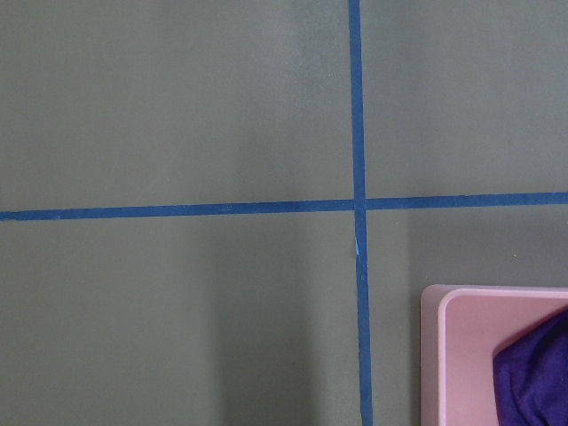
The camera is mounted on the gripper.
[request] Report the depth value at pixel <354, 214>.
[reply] 36.5 centimeters
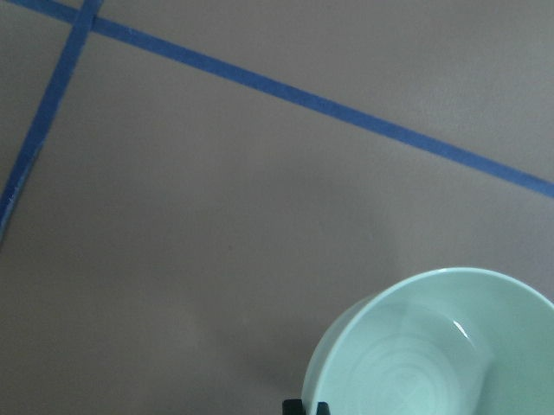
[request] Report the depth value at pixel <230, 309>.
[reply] 22.4 centimeters
